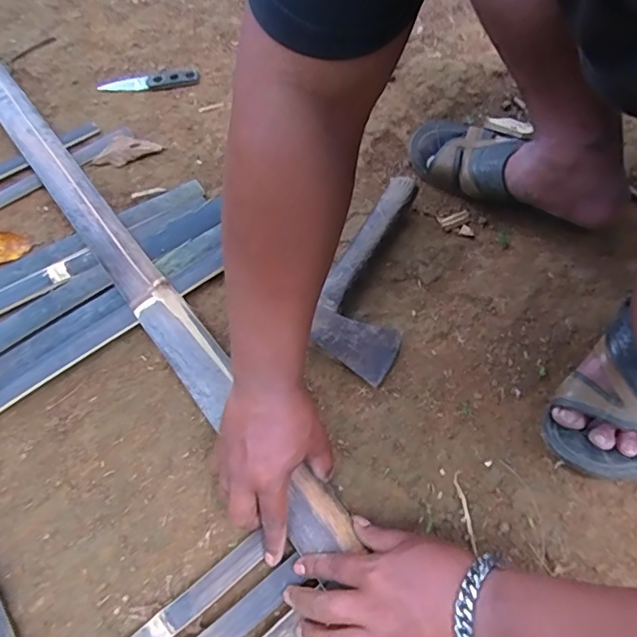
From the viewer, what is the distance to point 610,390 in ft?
1.578

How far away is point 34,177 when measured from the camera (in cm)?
65.8

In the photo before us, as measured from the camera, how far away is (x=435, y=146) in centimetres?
68.9

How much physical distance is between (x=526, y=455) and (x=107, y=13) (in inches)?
37.89

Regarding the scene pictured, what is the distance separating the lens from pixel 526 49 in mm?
510

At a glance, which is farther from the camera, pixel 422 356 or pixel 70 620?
pixel 422 356

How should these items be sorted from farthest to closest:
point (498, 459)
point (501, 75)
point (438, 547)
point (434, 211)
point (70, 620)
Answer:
1. point (501, 75)
2. point (434, 211)
3. point (498, 459)
4. point (70, 620)
5. point (438, 547)

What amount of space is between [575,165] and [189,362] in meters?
0.460

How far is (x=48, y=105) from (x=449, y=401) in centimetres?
72.9

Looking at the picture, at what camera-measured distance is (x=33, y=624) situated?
41.2cm

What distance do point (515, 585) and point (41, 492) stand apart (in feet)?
1.370

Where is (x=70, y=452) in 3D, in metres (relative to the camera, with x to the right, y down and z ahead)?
(-0.248, 0.135, 0.488)

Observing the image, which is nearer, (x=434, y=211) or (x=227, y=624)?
(x=227, y=624)

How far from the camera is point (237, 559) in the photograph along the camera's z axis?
17.13 inches

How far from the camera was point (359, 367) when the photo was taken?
518 millimetres

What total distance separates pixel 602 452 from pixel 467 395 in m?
0.130

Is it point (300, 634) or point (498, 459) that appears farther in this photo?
point (498, 459)

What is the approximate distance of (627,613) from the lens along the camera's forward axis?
0.261 metres

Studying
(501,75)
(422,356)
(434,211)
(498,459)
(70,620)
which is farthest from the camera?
(501,75)

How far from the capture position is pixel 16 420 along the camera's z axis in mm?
500

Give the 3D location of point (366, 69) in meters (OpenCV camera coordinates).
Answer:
(0.028, -0.143, 0.286)

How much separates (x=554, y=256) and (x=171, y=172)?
509 millimetres

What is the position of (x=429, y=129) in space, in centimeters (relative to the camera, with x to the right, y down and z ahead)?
(15.5, -26.5, 69.9)
